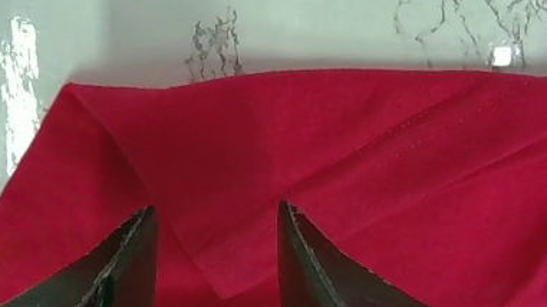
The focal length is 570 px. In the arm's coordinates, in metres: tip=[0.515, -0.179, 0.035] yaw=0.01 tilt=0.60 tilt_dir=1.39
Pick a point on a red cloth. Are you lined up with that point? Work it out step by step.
Red cloth: at (481, 190)
Spot straight below the gripper: (210, 206)
Gap right in the image ≈ 0.082 m
Gap up in the image ≈ 0.001 m
Image right, in the arm's axes = (cos(yaw), sin(yaw)) = (cos(0.01), sin(0.01)) = (1.000, 0.010)
Image up, in the arm's axes = (-sin(yaw), cos(yaw)) = (-0.010, 1.000)
Move = gap right × image right + gap up × image up = 0.082 × (1.000, 0.010) + 0.001 × (-0.010, 1.000) = (0.082, 0.002) m
Target = tip + move = (0.515, -0.179) + (0.082, 0.002) = (0.597, -0.177) m
Distance to move = √(0.082² + 0.002²) = 0.082 m
Lined up (within 0.02 m)? 0.082 ≥ 0.02, so no
